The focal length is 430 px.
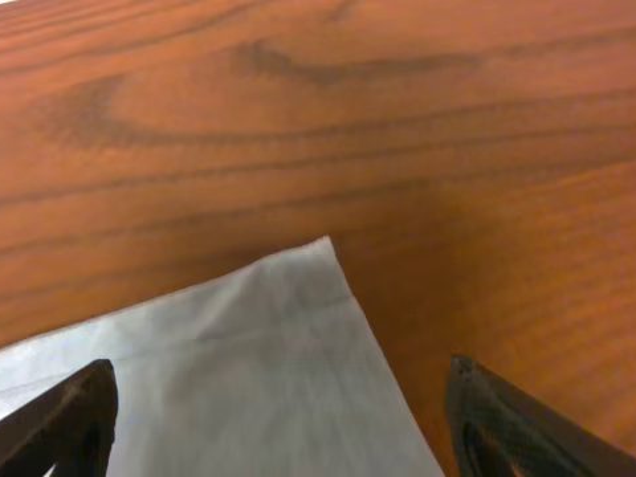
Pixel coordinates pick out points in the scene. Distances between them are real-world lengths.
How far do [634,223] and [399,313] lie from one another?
8.3 centimetres

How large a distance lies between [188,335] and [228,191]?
5.1 centimetres

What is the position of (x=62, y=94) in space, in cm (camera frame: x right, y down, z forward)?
(-10.4, -5.9, 16.4)

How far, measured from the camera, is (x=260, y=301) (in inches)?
5.27

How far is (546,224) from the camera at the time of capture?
147 mm

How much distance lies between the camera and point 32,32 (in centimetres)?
17.8

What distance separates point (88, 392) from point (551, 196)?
0.15 metres

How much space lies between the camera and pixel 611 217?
149 mm

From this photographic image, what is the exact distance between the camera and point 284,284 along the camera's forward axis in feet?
0.45

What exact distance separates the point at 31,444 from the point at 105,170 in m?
0.11

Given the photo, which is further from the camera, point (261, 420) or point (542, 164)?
point (542, 164)

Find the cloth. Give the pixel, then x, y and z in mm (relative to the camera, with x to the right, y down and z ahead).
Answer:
[255, 358], at (-19, 36, 127)

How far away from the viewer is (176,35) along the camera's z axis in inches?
6.98

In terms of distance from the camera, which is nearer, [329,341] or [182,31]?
[329,341]

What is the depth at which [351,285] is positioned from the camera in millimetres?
137

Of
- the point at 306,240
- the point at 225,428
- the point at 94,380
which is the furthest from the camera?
the point at 306,240

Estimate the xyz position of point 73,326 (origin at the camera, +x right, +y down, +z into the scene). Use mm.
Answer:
(-78, 28, 129)

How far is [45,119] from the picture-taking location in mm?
160
